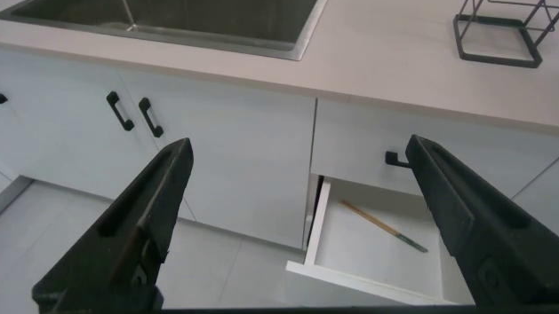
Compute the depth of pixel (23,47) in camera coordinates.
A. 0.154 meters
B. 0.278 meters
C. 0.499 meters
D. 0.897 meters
C
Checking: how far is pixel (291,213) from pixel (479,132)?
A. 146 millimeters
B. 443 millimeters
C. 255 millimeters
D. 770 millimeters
B
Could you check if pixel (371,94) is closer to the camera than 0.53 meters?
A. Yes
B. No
A
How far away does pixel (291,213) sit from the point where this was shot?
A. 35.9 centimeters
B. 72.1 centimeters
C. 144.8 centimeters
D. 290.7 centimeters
B
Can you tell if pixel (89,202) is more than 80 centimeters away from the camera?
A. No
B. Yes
B
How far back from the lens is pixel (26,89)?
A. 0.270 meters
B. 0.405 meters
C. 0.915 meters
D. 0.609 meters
D
